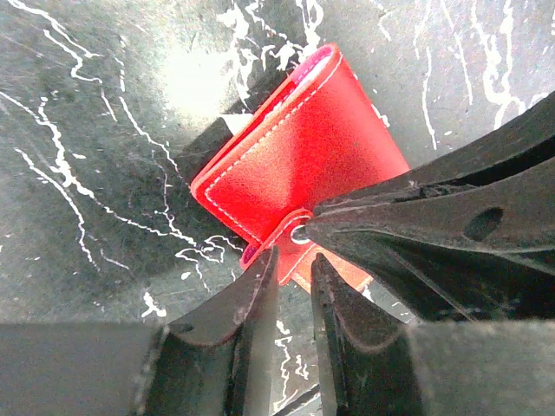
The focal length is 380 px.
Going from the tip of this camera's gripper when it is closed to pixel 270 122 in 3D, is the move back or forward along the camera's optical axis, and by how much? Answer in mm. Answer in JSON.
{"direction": "back", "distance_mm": 19}

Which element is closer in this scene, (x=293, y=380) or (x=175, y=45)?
(x=175, y=45)

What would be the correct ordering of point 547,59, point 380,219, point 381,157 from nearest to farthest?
point 380,219 → point 381,157 → point 547,59

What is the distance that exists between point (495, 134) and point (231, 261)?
119 millimetres

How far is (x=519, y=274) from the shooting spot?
87 mm

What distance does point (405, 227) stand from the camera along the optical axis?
95 millimetres

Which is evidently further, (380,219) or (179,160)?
(179,160)

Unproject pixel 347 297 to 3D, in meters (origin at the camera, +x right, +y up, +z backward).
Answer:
(0.018, -0.023, -0.095)

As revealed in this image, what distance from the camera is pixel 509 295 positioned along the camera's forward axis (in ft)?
0.31

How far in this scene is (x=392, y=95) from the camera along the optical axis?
0.17 meters

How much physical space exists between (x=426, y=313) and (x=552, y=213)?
0.223 ft

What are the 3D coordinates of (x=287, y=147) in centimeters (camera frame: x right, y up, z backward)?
(0.4, 2.2, -13.6)

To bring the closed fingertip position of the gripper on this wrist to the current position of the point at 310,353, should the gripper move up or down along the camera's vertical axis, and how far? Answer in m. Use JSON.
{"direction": "down", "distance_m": 0.071}

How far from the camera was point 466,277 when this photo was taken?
3.99 inches

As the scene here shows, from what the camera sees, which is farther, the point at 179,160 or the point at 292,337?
the point at 292,337

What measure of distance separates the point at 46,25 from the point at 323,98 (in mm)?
85

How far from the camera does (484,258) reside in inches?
3.60

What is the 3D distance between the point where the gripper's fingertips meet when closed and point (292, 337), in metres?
0.09

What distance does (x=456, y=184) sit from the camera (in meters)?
0.09

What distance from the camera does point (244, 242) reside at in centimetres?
17.0

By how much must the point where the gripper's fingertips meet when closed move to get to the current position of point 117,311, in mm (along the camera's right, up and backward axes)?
(-72, -24, -9)

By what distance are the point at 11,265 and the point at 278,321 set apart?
0.12m

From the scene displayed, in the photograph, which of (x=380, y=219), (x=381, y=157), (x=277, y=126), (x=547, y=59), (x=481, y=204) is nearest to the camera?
(x=481, y=204)

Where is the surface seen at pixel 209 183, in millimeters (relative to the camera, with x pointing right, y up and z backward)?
(-23, 9, -132)

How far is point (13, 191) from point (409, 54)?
160 millimetres

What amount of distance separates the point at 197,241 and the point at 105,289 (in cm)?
4.0

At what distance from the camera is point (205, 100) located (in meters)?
0.14
